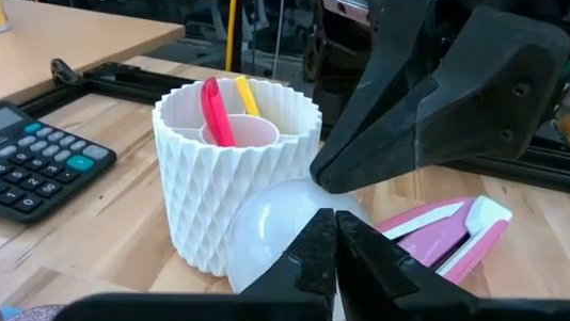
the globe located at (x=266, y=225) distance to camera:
0.119 metres.
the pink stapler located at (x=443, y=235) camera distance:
0.289 metres.
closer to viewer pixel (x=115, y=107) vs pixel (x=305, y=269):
Pixel (x=305, y=269).
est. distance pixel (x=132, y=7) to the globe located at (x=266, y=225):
2.915 metres.
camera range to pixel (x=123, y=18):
0.890 metres.
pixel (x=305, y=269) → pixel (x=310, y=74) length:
0.380 metres.
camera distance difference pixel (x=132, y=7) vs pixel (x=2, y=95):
2.075 metres.
